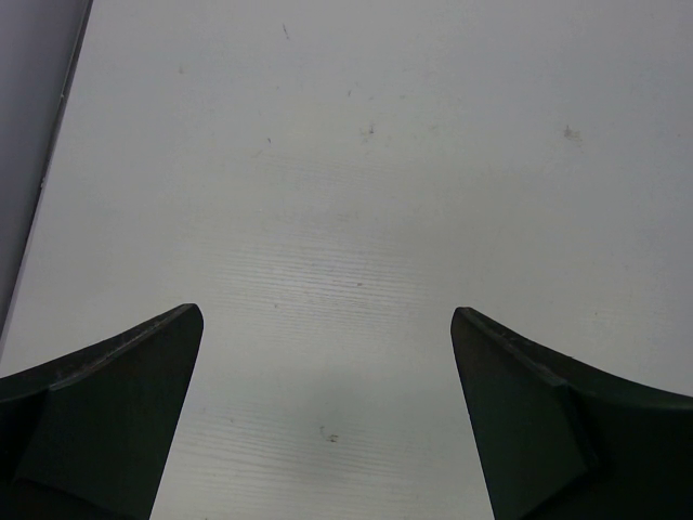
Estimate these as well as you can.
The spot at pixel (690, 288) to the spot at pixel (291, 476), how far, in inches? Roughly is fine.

15

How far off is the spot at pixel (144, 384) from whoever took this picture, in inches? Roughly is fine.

4

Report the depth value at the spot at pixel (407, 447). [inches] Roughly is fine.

14

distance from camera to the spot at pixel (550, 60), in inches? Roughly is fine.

16

